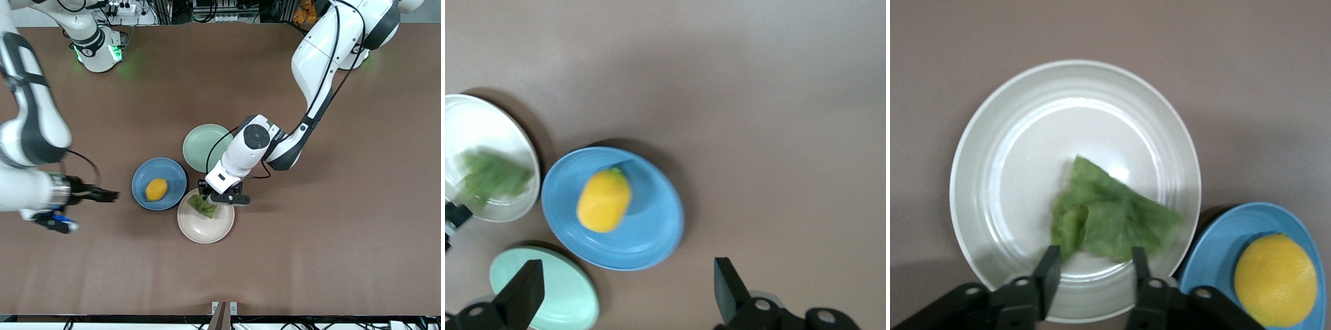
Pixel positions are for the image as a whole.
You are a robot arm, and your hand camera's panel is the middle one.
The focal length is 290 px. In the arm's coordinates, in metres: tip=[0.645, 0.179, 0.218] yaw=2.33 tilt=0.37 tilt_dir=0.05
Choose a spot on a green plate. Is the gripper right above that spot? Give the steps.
Green plate: pixel (558, 299)
Going straight down, the gripper lands at: (681, 137)
Error right in the image ≈ -0.208 m
Error up in the image ≈ -0.312 m
Image right, in the arm's axes = (cos(yaw), sin(yaw)) = (cos(2.33), sin(2.33)) = (-0.688, 0.725)
Image up, in the arm's axes = (-sin(yaw), cos(yaw)) = (-0.725, -0.688)
Move = error right · image right + error up · image up = -0.208 · (-0.688, 0.725) + (-0.312) · (-0.725, -0.688) = (0.369, 0.064) m
New position = tip + move = (0.645, 0.179) + (0.369, 0.064) = (1.014, 0.243) m
Distance to move = √(0.369² + 0.064²) = 0.375 m
Lined up (within 0.02 m)? 0.375 ≥ 0.02, so no
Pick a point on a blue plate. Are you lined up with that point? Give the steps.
Blue plate: pixel (647, 224)
Going straight down, the gripper lands at: (681, 137)
Error right in the image ≈ -0.043 m
Error up in the image ≈ -0.128 m
Image right, in the arm's axes = (cos(yaw), sin(yaw)) = (cos(2.33), sin(2.33)) = (-0.688, 0.725)
Image up, in the arm's axes = (-sin(yaw), cos(yaw)) = (-0.725, -0.688)
Move = error right · image right + error up · image up = -0.043 · (-0.688, 0.725) + (-0.128) · (-0.725, -0.688) = (0.122, 0.057) m
New position = tip + move = (0.645, 0.179) + (0.122, 0.057) = (0.767, 0.236) m
Distance to move = √(0.122² + 0.057²) = 0.135 m
Lined up (within 0.02 m)? 0.135 ≥ 0.02, so no
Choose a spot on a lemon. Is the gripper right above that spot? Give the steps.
Lemon: pixel (604, 201)
Going straight down, the gripper lands at: (681, 137)
Error right in the image ≈ -0.078 m
Error up in the image ≈ -0.058 m
Image right, in the arm's axes = (cos(yaw), sin(yaw)) = (cos(2.33), sin(2.33)) = (-0.688, 0.725)
Image up, in the arm's axes = (-sin(yaw), cos(yaw)) = (-0.725, -0.688)
Move = error right · image right + error up · image up = -0.078 · (-0.688, 0.725) + (-0.058) · (-0.725, -0.688) = (0.096, -0.017) m
New position = tip + move = (0.645, 0.179) + (0.096, -0.017) = (0.741, 0.162) m
Distance to move = √(0.096² + (-0.017)²) = 0.097 m
Lined up (within 0.02 m)? 0.097 ≥ 0.02, so no
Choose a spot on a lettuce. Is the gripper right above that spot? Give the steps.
Lettuce: pixel (493, 176)
Going straight down, the gripper lands at: (681, 137)
Error right in the image ≈ -0.273 m
Error up in the image ≈ -0.071 m
Image right, in the arm's axes = (cos(yaw), sin(yaw)) = (cos(2.33), sin(2.33)) = (-0.688, 0.725)
Image up, in the arm's axes = (-sin(yaw), cos(yaw)) = (-0.725, -0.688)
Move = error right · image right + error up · image up = -0.273 · (-0.688, 0.725) + (-0.071) · (-0.725, -0.688) = (0.239, -0.149) m
New position = tip + move = (0.645, 0.179) + (0.239, -0.149) = (0.884, 0.030) m
Distance to move = √(0.239² + (-0.149)²) = 0.282 m
Lined up (within 0.02 m)? 0.282 ≥ 0.02, so no
